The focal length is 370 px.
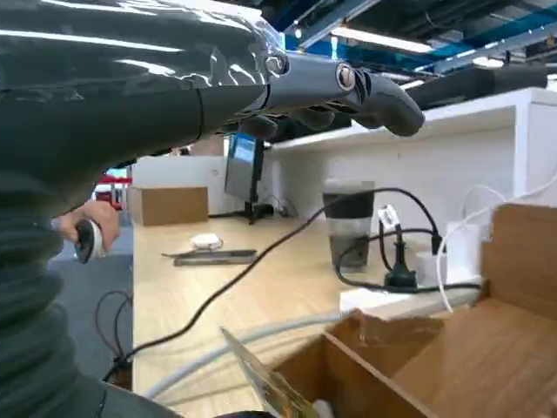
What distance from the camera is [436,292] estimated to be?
0.375 metres

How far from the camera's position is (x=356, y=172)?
923mm

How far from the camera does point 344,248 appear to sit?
0.560 meters

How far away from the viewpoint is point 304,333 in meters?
0.363

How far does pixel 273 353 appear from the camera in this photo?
0.331 metres

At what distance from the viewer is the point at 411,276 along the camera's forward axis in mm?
383
